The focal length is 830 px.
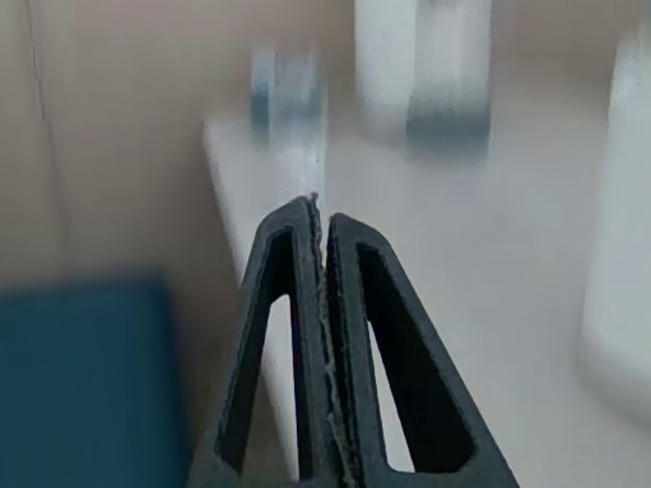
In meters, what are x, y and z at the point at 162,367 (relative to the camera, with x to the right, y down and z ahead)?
(-0.259, 0.194, 1.284)

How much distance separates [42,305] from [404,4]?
32.53 inches

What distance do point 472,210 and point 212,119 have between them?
2.251ft

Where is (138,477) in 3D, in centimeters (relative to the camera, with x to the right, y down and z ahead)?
(-24.3, 30.1, 104.6)

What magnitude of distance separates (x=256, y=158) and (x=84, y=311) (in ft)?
1.518

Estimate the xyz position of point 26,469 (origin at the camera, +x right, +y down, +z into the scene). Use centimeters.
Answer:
(-40.0, 30.0, 106.2)

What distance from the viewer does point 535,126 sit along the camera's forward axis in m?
1.354

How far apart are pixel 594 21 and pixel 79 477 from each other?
123.6cm

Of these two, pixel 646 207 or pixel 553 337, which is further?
pixel 553 337

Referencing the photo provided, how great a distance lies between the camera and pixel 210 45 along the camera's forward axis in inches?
59.66

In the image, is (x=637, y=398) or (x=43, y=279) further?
(x=43, y=279)

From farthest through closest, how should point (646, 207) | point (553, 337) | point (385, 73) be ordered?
point (385, 73), point (553, 337), point (646, 207)

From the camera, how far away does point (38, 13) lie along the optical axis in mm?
1396

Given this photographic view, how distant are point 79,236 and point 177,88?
13.99 inches

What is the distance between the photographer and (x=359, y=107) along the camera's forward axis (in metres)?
1.435

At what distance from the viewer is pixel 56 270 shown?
1.632 m

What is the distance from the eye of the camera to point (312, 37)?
156.8 centimetres

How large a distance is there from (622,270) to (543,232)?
0.332 m

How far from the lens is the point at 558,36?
1.619 m

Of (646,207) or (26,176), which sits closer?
(646,207)

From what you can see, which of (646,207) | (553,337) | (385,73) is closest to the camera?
(646,207)

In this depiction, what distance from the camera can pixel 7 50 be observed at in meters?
1.408

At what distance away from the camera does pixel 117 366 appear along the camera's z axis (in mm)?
1290
